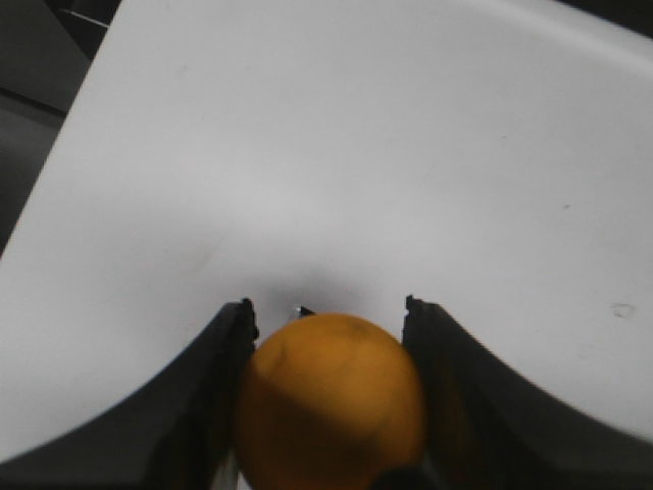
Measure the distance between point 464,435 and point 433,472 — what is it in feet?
0.08

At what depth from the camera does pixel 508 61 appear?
0.711ft

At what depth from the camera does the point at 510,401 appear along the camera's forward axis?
0.07 m

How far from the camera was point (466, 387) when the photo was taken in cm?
7.7

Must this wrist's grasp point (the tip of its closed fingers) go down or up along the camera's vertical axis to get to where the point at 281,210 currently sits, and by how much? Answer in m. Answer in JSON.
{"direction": "up", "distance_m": 0.038}

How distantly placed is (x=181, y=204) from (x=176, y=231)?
0.034 feet

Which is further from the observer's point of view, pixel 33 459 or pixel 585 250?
pixel 585 250

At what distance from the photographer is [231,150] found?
0.655ft

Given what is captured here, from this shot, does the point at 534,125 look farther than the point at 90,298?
Yes

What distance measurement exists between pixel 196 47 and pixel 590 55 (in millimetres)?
168

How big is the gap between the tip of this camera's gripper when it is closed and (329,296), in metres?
0.08

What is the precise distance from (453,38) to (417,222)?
0.08m

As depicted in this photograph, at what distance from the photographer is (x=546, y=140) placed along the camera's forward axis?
0.21 metres

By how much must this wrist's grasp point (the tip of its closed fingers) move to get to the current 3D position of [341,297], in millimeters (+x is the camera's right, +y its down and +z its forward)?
(6, -5, 79)

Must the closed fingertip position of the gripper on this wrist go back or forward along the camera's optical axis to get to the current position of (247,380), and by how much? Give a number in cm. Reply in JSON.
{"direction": "back", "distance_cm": 2.1}

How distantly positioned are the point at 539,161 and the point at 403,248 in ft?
0.23

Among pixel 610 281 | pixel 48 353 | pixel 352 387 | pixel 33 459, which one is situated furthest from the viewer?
pixel 610 281

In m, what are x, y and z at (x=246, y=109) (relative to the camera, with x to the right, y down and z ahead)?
(-0.033, -0.046, 0.203)

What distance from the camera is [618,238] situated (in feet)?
0.69

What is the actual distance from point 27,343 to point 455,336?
0.16 m

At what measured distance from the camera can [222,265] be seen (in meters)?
0.19

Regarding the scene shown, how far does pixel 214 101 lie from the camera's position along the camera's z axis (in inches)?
7.96

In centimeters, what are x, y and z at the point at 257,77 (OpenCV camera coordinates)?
(-2.8, -6.0, 20.5)

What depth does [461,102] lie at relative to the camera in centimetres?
21.2

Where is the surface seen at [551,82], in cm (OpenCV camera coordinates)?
(9.6, -6.1, 21.7)

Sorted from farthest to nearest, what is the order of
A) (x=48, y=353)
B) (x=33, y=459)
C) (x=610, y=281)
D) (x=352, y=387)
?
(x=610, y=281)
(x=48, y=353)
(x=352, y=387)
(x=33, y=459)

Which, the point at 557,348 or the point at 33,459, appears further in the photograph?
the point at 557,348
